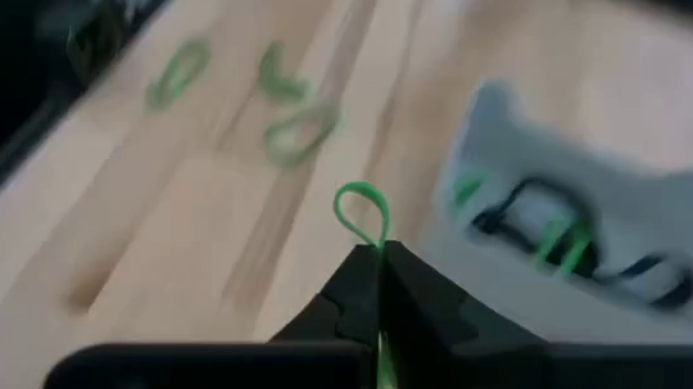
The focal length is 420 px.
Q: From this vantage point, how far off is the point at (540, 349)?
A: 3.5 cm.
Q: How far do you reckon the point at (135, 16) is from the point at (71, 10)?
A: 8.1 cm.
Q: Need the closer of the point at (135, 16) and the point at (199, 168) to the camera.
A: The point at (199, 168).
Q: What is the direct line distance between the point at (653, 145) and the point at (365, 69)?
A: 30.0 cm.
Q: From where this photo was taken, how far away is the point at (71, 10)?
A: 27.6 cm.
